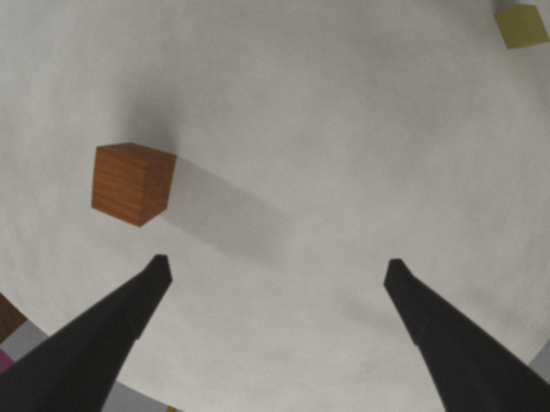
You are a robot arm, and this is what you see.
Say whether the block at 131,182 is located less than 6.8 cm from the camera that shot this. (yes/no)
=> No.
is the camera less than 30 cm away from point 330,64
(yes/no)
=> Yes.
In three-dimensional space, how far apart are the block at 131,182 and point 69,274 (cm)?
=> 14.7 cm or so.
